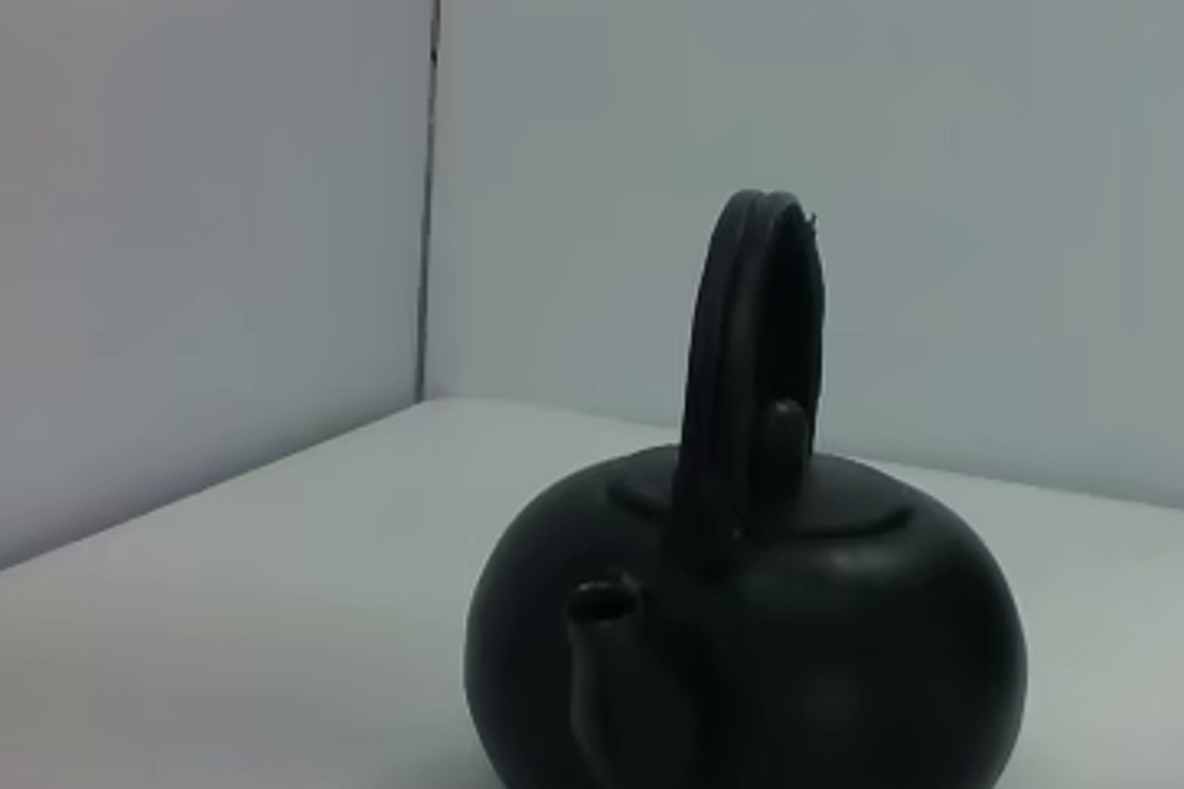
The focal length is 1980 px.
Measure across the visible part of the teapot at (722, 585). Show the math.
Real size ≈ 11.6 cm
Endpoints: (474, 720), (907, 486)
Size in the image = √((907 - 474)² + (720 - 486)²) = 492 px
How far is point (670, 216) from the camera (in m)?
0.88
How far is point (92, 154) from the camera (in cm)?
68.2
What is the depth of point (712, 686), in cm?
42.3
